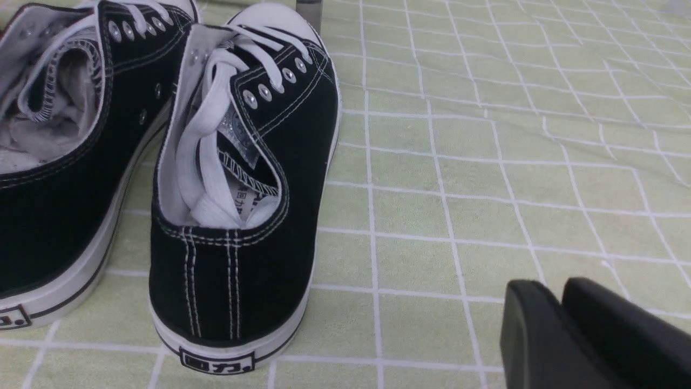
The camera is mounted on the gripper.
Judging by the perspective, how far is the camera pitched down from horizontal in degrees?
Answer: 43
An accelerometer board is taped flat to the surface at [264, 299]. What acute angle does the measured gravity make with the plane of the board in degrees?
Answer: 8
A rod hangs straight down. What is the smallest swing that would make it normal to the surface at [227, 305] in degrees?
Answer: 85
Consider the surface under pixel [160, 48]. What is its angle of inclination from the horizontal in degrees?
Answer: 65
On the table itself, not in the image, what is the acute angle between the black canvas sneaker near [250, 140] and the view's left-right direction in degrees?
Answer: 89
